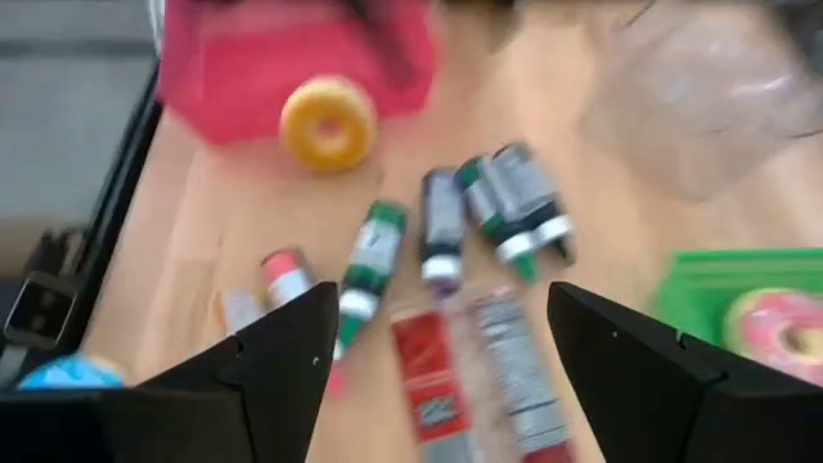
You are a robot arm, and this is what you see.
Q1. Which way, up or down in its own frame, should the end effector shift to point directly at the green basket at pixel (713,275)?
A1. Down.

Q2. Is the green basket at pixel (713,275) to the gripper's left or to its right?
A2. Right.

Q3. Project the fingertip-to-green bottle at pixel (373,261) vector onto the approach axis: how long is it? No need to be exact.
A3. About 8 inches.

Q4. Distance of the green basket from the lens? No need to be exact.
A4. About 13 inches.

